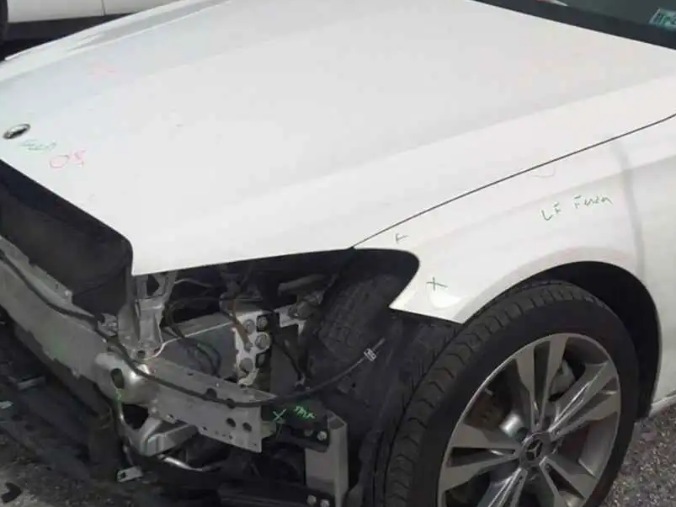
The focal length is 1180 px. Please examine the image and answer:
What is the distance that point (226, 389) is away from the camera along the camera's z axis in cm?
248

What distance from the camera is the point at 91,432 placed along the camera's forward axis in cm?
268

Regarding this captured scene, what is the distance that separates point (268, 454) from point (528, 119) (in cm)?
95

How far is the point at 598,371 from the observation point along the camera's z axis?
275 cm

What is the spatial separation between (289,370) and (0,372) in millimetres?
869

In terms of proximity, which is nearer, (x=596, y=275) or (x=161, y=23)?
(x=596, y=275)

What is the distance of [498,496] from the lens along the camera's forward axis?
2.69m

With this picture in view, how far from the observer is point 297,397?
8.09ft

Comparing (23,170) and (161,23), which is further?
(161,23)

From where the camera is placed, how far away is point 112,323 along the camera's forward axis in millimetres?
2625

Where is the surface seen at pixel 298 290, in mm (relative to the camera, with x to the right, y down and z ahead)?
(-81, 79, 2575)

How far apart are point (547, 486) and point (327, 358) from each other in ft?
2.25

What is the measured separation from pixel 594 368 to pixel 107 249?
1.14m

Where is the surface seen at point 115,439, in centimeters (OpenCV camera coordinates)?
(-48, 40, 266)

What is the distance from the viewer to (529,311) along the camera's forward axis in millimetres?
2528

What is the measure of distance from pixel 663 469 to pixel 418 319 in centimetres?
125

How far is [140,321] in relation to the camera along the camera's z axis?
255 centimetres

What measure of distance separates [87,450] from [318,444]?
0.55m

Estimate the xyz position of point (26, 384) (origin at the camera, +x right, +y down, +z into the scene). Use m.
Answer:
(-0.74, 0.32, 2.98)

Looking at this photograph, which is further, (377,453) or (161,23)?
(161,23)

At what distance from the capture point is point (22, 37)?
690 centimetres
